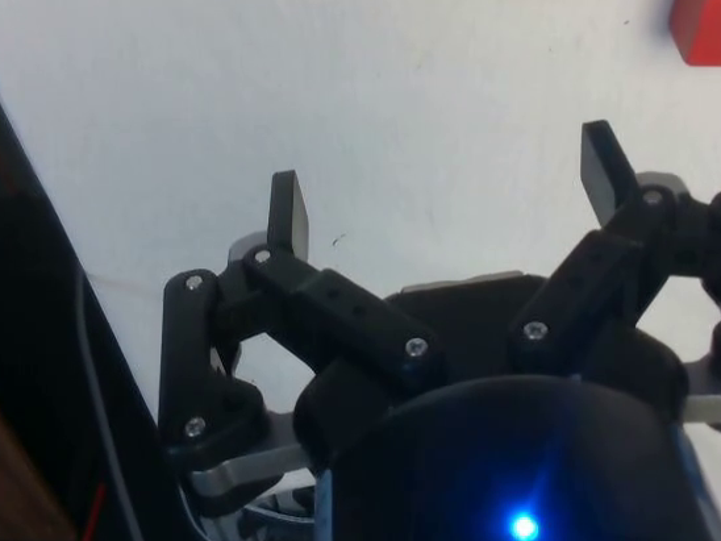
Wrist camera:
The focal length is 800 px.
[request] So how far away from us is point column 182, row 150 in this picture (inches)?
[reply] 23.3 in.
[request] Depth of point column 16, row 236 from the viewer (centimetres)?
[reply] 175.3 cm.
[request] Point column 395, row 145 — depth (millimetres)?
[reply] 576 mm.
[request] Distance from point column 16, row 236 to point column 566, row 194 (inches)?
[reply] 57.8 in.
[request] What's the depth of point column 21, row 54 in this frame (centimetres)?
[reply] 54.1 cm.
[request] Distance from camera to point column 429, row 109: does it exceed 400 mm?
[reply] Yes.
